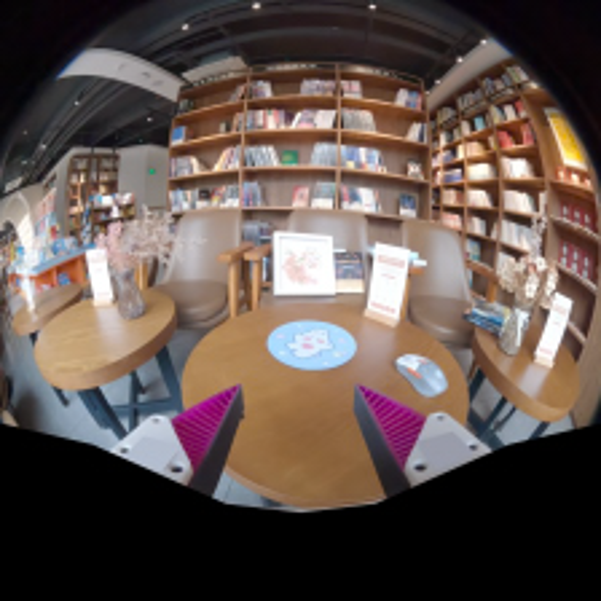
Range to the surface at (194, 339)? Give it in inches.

56.2 in

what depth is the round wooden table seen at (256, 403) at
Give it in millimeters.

354 mm

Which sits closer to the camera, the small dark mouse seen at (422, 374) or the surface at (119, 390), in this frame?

the small dark mouse seen at (422, 374)

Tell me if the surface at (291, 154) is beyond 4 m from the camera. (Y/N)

N

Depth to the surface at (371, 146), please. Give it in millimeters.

1864 mm

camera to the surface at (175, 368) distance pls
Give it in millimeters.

1136 mm

